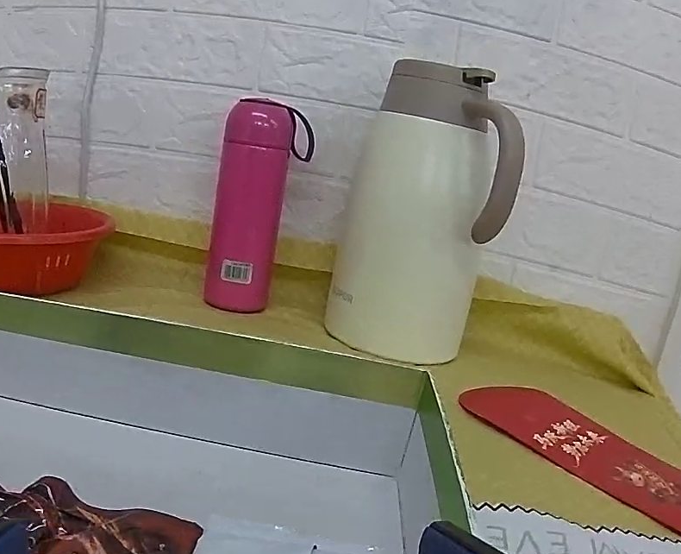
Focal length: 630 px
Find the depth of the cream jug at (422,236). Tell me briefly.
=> Close to 0.536 meters.
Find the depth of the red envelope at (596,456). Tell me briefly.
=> Close to 0.437 meters.
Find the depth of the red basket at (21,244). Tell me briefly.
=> Close to 0.491 meters.
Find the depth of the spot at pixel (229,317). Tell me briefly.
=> Close to 0.583 meters.
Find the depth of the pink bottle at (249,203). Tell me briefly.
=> Close to 0.583 meters.
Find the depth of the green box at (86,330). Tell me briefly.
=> Close to 0.334 meters.
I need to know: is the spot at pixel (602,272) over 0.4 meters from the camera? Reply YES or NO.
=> YES
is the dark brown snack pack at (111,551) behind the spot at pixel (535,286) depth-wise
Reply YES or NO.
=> NO
